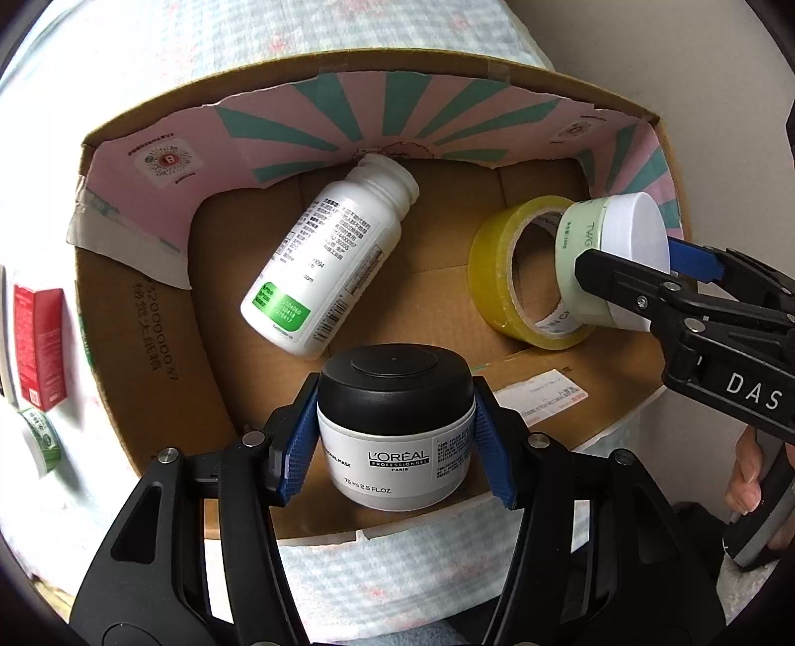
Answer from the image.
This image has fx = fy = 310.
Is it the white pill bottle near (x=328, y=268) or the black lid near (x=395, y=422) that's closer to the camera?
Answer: Measured from the camera, the closer of the white pill bottle near (x=328, y=268) and the black lid near (x=395, y=422) is the black lid.
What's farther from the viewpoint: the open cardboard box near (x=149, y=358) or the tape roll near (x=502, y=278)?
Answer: Comparing the tape roll near (x=502, y=278) and the open cardboard box near (x=149, y=358), the more distant object is the tape roll.
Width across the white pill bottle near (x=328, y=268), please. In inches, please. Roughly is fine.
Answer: For the white pill bottle near (x=328, y=268), the width is 2 inches.
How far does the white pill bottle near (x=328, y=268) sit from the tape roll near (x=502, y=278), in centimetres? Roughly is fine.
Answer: The distance from the tape roll near (x=502, y=278) to the white pill bottle near (x=328, y=268) is 9 centimetres.
